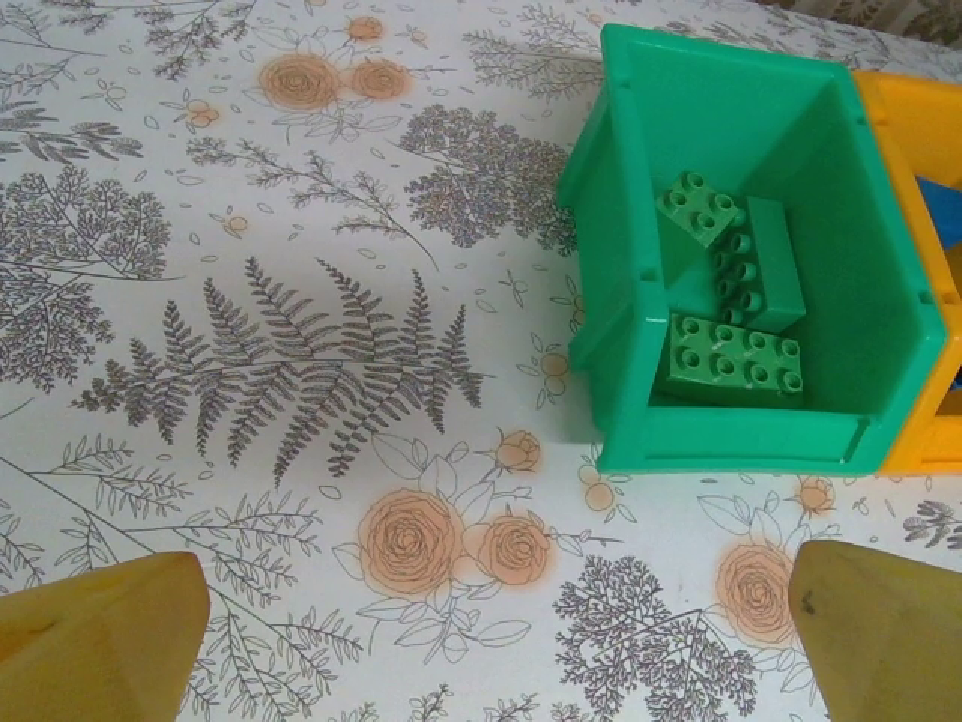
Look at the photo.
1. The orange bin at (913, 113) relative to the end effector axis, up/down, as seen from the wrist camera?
5.7 centimetres up
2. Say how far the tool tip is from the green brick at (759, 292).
~22.4 centimetres
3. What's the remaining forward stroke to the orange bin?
~23.7 centimetres
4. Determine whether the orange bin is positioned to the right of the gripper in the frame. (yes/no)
yes
